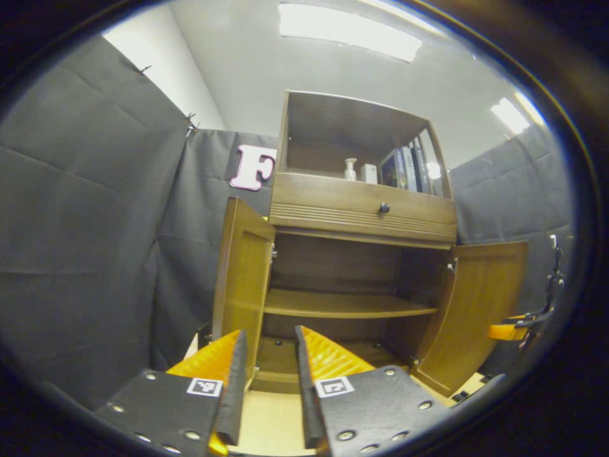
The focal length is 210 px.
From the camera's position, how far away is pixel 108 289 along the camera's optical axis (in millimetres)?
483

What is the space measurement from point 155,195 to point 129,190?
0.640 feet

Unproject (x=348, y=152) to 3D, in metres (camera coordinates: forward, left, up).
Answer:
(0.840, -0.209, 0.381)

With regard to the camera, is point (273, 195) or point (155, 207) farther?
point (155, 207)

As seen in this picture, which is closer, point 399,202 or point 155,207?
point 399,202

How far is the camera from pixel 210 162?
1033mm

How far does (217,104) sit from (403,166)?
190.7 centimetres

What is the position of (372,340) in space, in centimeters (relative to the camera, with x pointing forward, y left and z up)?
(76.1, -33.5, -56.7)

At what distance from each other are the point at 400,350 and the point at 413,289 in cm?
27.0

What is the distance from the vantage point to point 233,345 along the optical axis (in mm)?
109

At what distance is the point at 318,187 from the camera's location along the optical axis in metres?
0.420

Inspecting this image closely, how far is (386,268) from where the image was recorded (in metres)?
0.797

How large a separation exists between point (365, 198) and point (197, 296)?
922 mm

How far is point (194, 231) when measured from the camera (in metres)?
0.924

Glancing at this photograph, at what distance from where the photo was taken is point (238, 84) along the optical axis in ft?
4.271

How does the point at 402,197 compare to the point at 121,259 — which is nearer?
the point at 402,197

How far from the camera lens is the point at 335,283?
0.768 m
